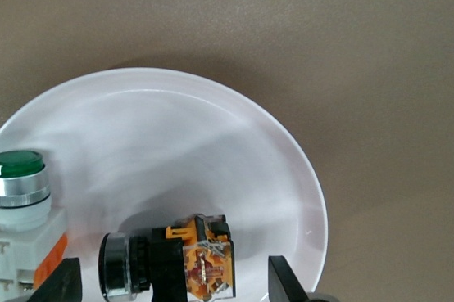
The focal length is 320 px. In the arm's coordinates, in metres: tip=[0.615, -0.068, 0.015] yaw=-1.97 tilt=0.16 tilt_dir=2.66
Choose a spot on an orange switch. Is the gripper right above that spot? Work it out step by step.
Orange switch: at (169, 268)
Spot straight below the gripper: (174, 262)
Offset right in the image: about -0.003 m
Offset up in the image: about 0.001 m
Image right, in the arm's axes = (cos(yaw), sin(yaw)) = (cos(-1.97), sin(-1.97)) = (-0.389, -0.921)
Image up, in the arm's axes = (-sin(yaw), cos(yaw)) = (0.921, -0.389)
Move = offset right * image right + offset up * image up = -0.003 * (-0.389, -0.921) + 0.001 * (0.921, -0.389) = (0.002, 0.002) m
Goal = tip + move = (0.615, -0.068) + (0.002, 0.002) = (0.617, -0.066) m
Length of the move = sqrt(0.002^2 + 0.002^2) = 0.003 m
Lined up (within 0.02 m)? 0.003 < 0.02, so yes
